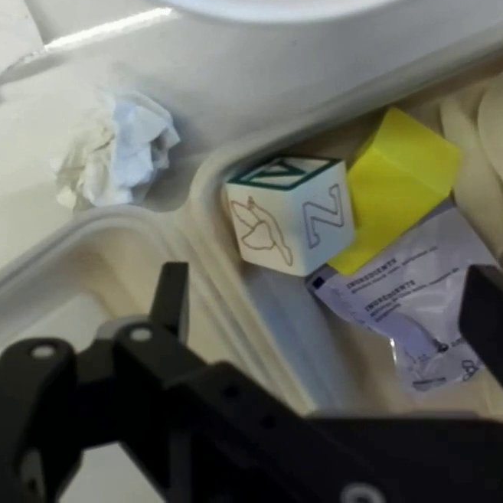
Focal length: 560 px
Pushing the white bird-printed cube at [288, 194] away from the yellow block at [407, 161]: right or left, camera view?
left
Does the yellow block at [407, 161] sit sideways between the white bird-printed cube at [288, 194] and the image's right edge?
yes
